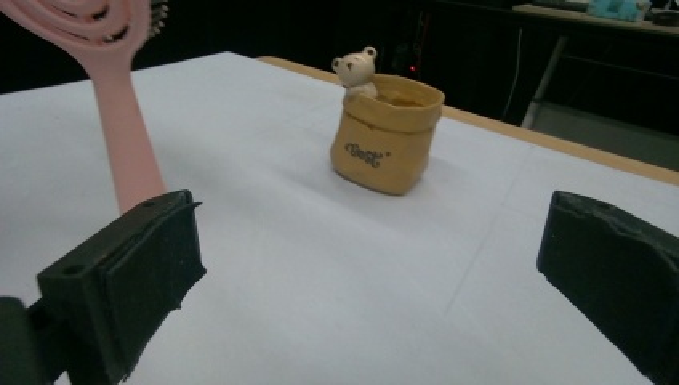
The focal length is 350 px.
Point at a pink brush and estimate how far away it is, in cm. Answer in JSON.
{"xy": [100, 29], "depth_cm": 15.5}
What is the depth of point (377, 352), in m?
0.174
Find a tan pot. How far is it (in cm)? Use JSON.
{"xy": [388, 124], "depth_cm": 25.2}
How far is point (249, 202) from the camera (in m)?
0.266
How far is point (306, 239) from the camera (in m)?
0.238
